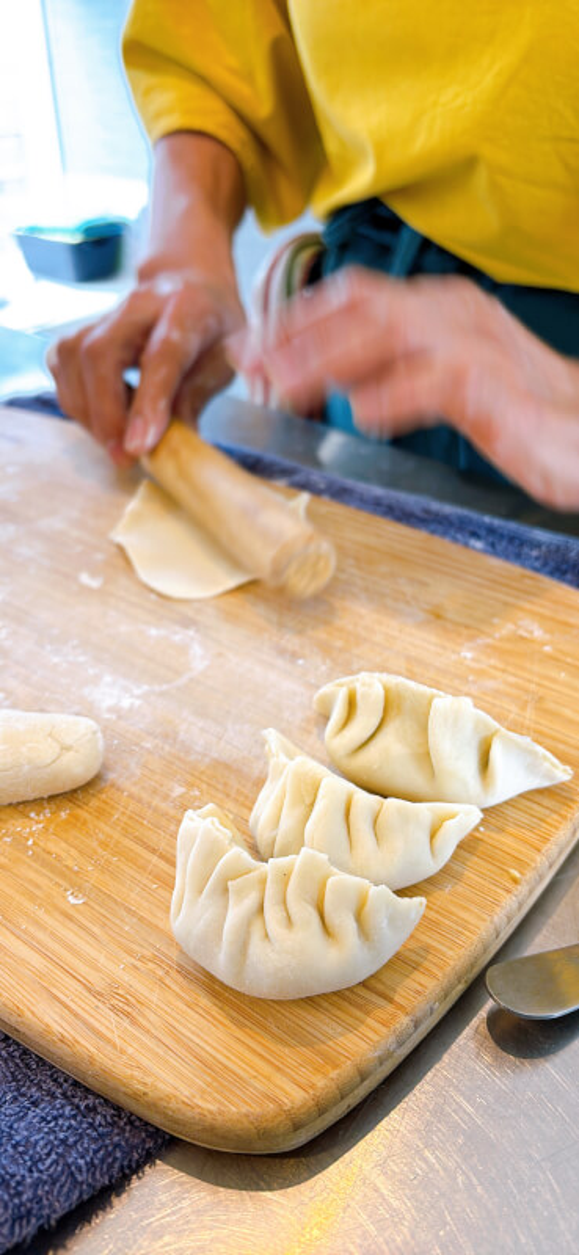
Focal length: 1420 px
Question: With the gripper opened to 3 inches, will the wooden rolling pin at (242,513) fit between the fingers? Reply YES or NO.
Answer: YES

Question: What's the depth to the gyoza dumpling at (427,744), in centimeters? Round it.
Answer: Roughly 55 centimeters from the viewpoint.

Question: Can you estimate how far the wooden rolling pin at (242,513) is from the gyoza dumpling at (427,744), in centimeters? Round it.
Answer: It's about 17 centimeters.

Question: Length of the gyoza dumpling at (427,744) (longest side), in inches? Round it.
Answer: I'd say 4 inches.

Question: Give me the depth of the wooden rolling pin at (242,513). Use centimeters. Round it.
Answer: Approximately 67 centimeters.

